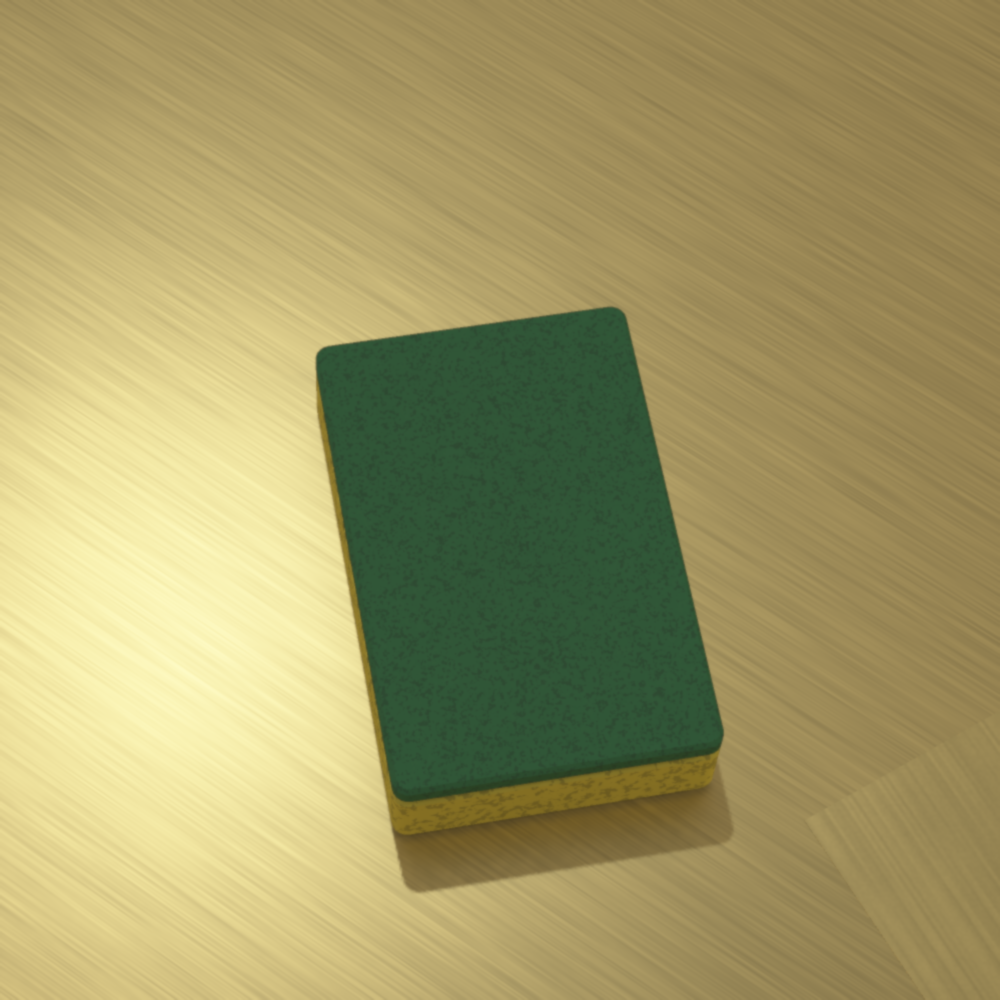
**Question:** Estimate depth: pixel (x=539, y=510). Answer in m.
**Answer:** 0.686 metres.

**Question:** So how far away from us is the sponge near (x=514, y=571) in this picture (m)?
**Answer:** 0.679 metres.

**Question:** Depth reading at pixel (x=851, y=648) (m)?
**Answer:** 0.703 metres.

